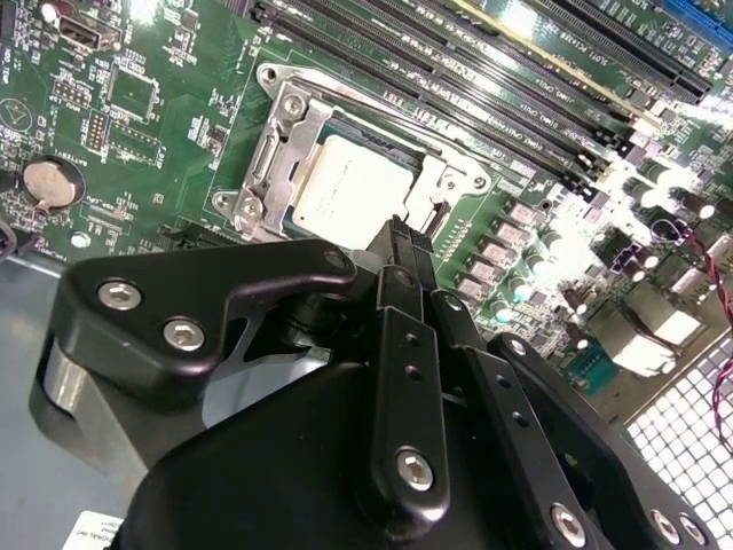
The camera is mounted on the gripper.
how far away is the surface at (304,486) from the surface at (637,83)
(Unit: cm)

about 18.5 cm

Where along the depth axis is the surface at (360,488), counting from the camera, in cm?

about 6.5 cm

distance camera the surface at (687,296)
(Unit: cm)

about 20.2 cm

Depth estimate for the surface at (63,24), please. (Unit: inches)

about 5.9 in

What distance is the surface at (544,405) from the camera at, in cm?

about 10.7 cm

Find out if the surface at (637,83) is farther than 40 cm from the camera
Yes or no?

no

